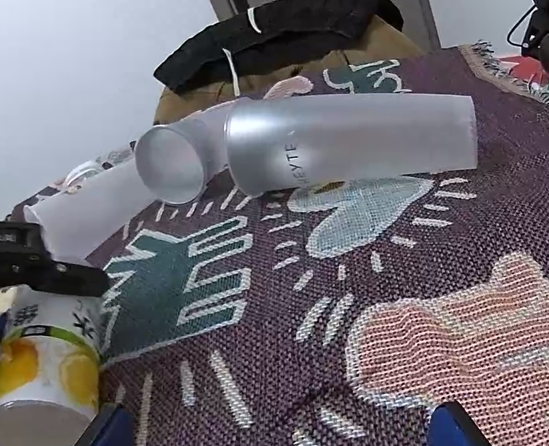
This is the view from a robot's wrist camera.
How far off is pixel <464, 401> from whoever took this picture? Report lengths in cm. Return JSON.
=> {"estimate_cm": 13.9}
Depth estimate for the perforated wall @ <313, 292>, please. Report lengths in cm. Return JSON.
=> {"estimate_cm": null}
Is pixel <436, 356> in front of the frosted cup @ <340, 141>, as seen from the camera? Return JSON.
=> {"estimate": true}
